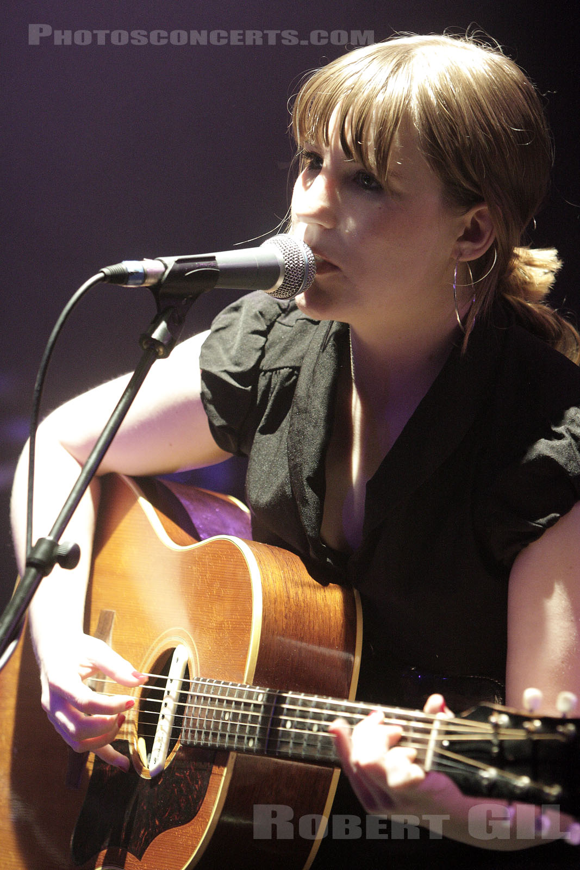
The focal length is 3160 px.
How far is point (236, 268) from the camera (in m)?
2.433
